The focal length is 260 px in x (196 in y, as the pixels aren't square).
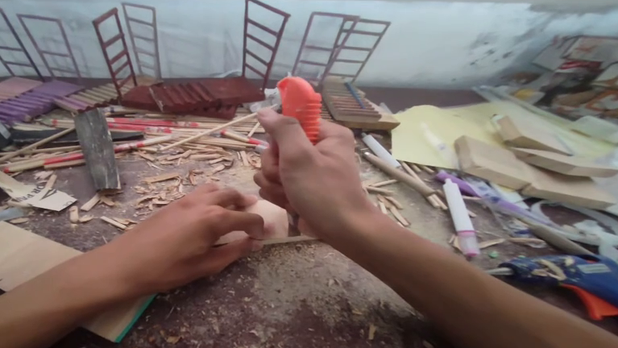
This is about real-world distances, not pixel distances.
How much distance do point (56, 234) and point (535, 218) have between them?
0.504 meters

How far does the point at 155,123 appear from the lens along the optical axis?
0.345m

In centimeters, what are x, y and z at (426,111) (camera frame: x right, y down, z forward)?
(17.6, -12.6, 53.5)

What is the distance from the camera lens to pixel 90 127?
27.0 centimetres

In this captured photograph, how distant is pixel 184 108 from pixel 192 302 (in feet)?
1.077

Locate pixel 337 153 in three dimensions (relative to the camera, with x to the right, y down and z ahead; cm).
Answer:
(1.6, -1.6, 18.7)

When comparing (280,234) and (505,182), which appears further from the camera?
(505,182)

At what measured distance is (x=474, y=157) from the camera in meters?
0.413

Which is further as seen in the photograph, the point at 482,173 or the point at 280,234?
the point at 482,173

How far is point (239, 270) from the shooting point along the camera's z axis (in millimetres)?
208

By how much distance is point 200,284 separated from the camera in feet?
0.609

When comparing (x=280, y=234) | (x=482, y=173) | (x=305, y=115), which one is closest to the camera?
(x=305, y=115)

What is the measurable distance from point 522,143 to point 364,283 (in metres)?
0.398

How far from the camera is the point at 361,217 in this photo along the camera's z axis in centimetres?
17.5

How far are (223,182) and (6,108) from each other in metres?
0.336

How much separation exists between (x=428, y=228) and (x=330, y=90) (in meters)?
0.328

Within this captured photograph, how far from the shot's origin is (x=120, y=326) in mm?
128

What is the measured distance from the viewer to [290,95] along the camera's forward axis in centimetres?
19.8

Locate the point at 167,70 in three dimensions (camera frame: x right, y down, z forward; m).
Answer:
(-0.267, -0.265, 0.497)

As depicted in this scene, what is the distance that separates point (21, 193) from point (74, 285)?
194 mm

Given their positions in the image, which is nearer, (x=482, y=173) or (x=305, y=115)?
(x=305, y=115)

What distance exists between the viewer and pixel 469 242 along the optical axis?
30.9cm

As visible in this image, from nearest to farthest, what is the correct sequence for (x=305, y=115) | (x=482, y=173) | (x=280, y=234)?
(x=305, y=115) → (x=280, y=234) → (x=482, y=173)
